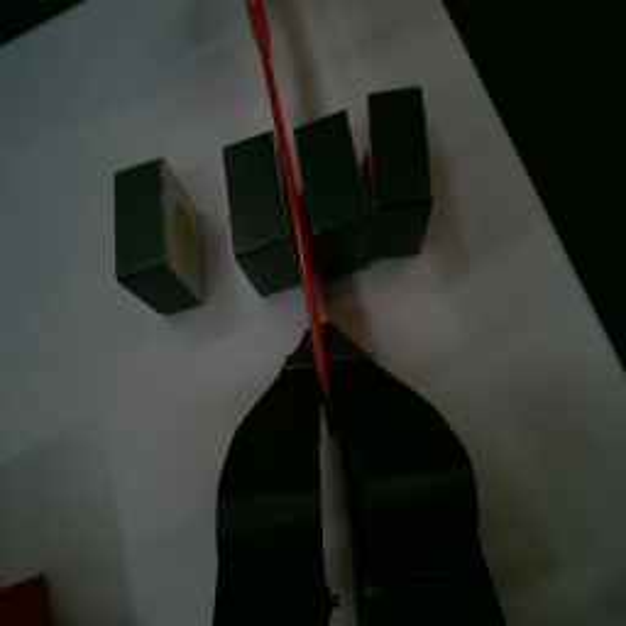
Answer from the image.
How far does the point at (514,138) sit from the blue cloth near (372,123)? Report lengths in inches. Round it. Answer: not in this picture
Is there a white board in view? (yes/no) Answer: yes
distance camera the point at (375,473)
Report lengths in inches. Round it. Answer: ~3 inches
